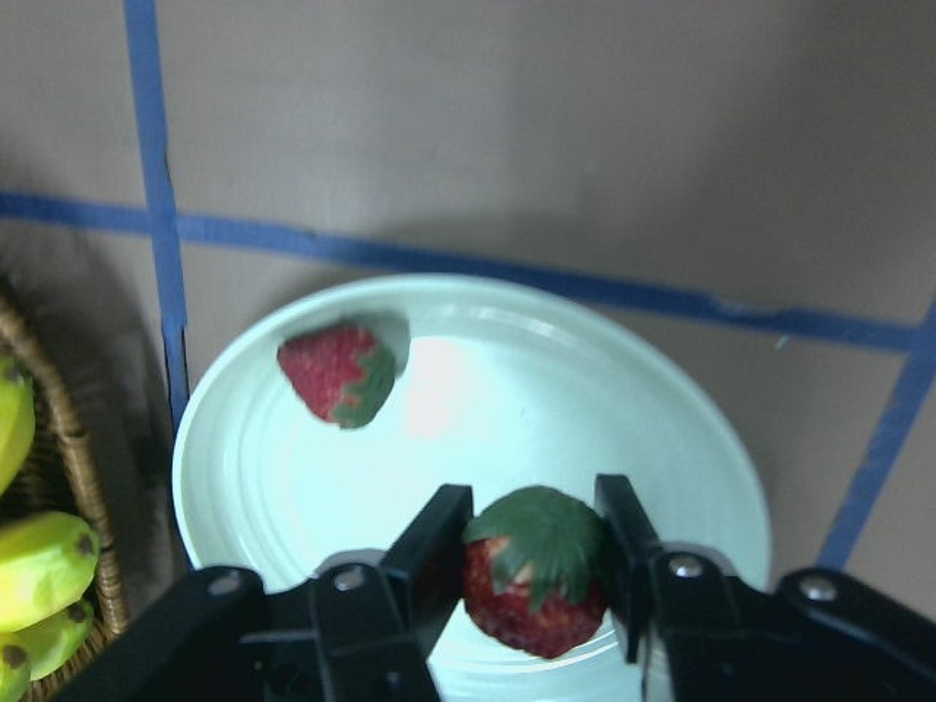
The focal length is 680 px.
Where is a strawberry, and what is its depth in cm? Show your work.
Position in the image: (531, 591)
Edge pixels: (534, 486), (534, 654)
Size in the image = 654 − 486 = 168 px
Physical size ≈ 3.4 cm
Distance from the camera = focal length × physical size ÷ size in the image = 680 × 3.4 ÷ 168 = 13.8 cm
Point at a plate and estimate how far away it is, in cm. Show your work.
Position in the image: (521, 388)
Edge pixels: (176, 434), (732, 428)
Size in the image = √((732 − 176)² + (434 − 428)²) = 556 px
Physical size ≈ 17.2 cm
Distance from the camera = focal length × physical size ÷ size in the image = 680 × 17.2 ÷ 556 = 21.0 cm
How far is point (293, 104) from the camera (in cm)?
19.8
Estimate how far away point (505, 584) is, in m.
0.134
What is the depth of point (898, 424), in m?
0.209
